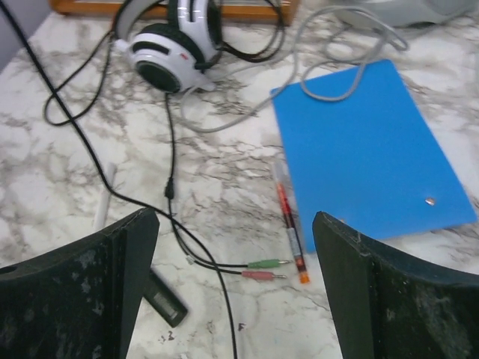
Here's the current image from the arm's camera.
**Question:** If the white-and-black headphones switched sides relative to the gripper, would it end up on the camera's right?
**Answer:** Yes

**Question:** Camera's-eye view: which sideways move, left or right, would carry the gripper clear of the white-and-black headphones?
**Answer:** Right

